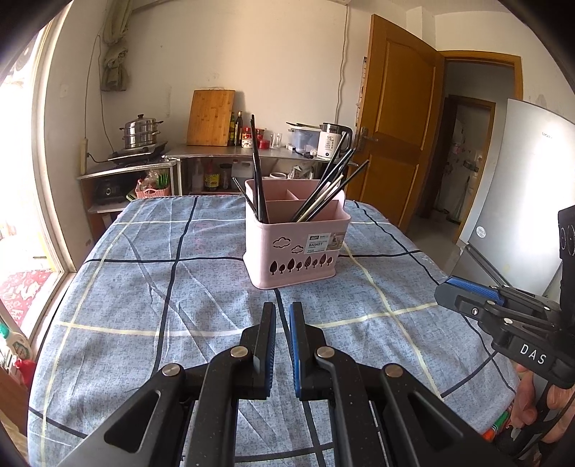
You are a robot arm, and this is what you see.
The point at column 263, row 197 — depth? Reply in plain English.
The distance between the camera and the point at column 263, row 197 comes out to 27 cm.
The point at column 331, row 264 is how far from the camera? Reply in plain English.
In this image, the depth of the point at column 331, row 264 is roughly 37 cm.
What's the depth of the point at column 175, row 269 in this frame? Reply in plain English.
Looking through the camera, the point at column 175, row 269 is about 34 cm away.
Find the distance between the point at column 334, row 268 and the camera. Reply in plain English.
From the lens, the point at column 334, row 268 is about 39 cm away.
Report the depth value at the point at column 381, row 269. Reply in plain English.
From the look of it, the point at column 381, row 269 is 40 cm from the camera.
Camera distance of the point at column 247, row 177? Reply in plain English.
The depth at the point at column 247, row 177 is 155 cm.
Range to the point at column 168, row 175? Reply in plain English.
The point at column 168, row 175 lies at roughly 116 cm from the camera.
